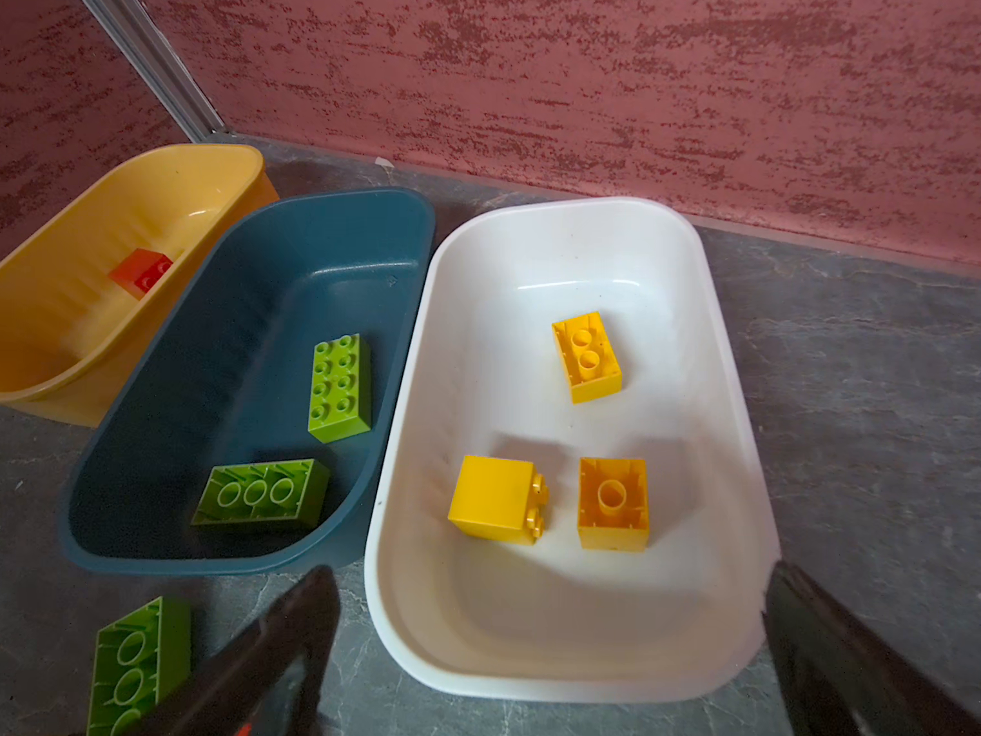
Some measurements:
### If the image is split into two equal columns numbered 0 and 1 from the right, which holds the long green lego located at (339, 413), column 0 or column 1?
column 1

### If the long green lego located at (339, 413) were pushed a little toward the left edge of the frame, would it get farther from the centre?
yes

